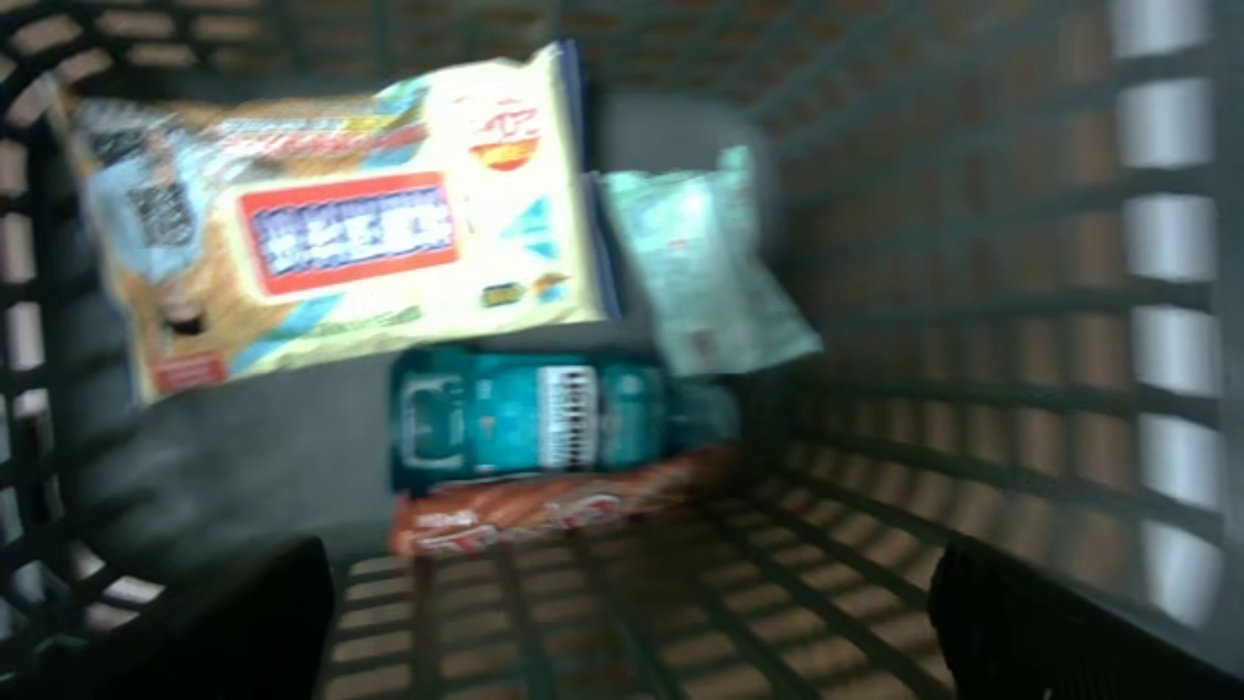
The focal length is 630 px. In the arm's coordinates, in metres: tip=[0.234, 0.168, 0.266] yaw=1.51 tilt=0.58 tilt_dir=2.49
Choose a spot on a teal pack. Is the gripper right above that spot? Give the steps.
Teal pack: pixel (502, 417)
Where the gripper would land: (466, 431)
Offset right in the image ≈ 0.017 m
Offset up in the image ≈ 0.006 m
Image right, in the arm's axes = (cos(yaw), sin(yaw)) = (cos(1.51), sin(1.51)) = (0.061, 0.998)
Image up, in the arm's axes = (-sin(yaw), cos(yaw)) = (-0.998, 0.061)
Move = offset right * image right + offset up * image up = 0.017 * (0.061, 0.998) + 0.006 * (-0.998, 0.061) = (-0.005, 0.017) m
Goal = tip + move = (0.234, 0.168) + (-0.005, 0.017) = (0.229, 0.185) m
Length of the move = sqrt((-0.005)^2 + 0.017^2) = 0.018 m
Lined up (within 0.02 m)? 0.018 < 0.02, so yes
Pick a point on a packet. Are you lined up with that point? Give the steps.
Packet: pixel (346, 226)
Where the gripper would land: (466, 431)
Offset right in the image ≈ -0.053 m
Offset up in the image ≈ 0.090 m
Image right, in the arm's axes = (cos(yaw), sin(yaw)) = (cos(1.51), sin(1.51)) = (0.061, 0.998)
Image up, in the arm's axes = (-sin(yaw), cos(yaw)) = (-0.998, 0.061)
Move = offset right * image right + offset up * image up = -0.053 * (0.061, 0.998) + 0.090 * (-0.998, 0.061) = (-0.093, -0.047) m
Goal = tip + move = (0.234, 0.168) + (-0.093, -0.047) = (0.141, 0.121) m
Length of the move = sqrt((-0.093)^2 + (-0.047)^2) = 0.104 m
Lined up (within 0.02 m)? 0.104 >= 0.02, so no
